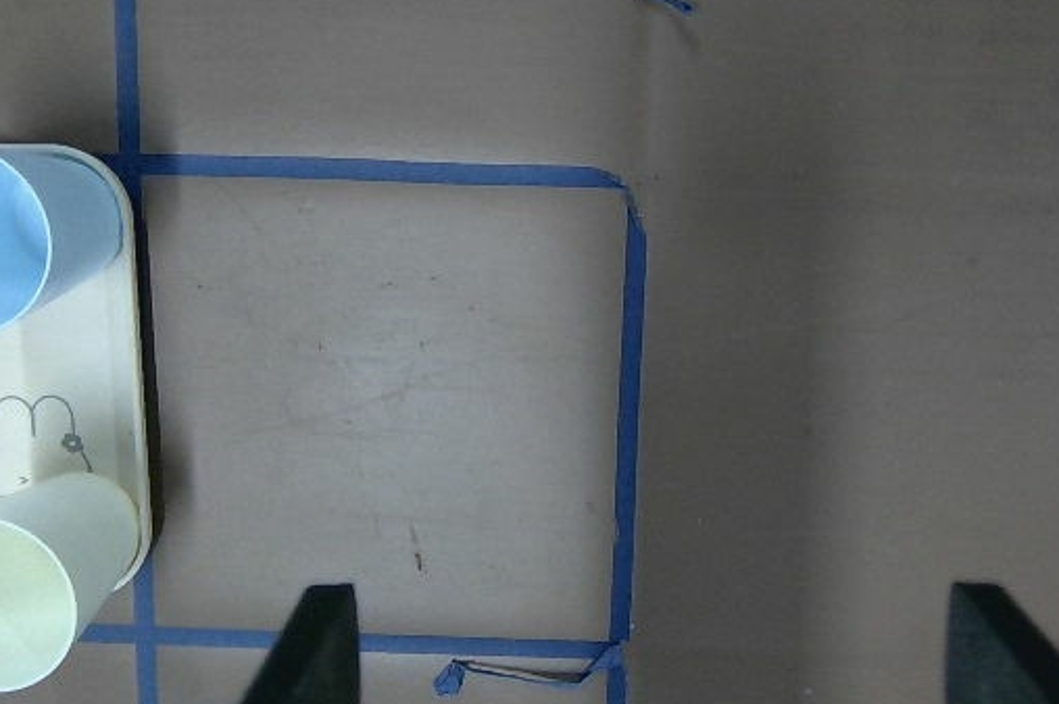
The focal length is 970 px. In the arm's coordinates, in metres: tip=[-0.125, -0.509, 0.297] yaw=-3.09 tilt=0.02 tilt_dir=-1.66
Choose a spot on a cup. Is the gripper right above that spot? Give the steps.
Cup: at (13, 575)
Spot straight below the gripper: (616, 315)
Error right in the picture ≈ -0.289 m
Error up in the picture ≈ -0.117 m
Picture right, in the arm's axes = (cos(yaw), sin(yaw)) = (cos(-3.09), sin(-3.09)) = (-0.999, -0.052)
Picture up, in the arm's axes = (-sin(yaw), cos(yaw)) = (0.052, -0.999)
Move = error right * picture right + error up * picture up = -0.289 * (-0.999, -0.052) + (-0.117) * (0.052, -0.999) = (0.283, 0.132) m
Goal = tip + move = (-0.125, -0.509) + (0.283, 0.132) = (0.158, -0.377) m
Distance to move = sqrt(0.283^2 + 0.132^2) = 0.312 m
Lined up (within 0.02 m)? 0.312 >= 0.02, so no
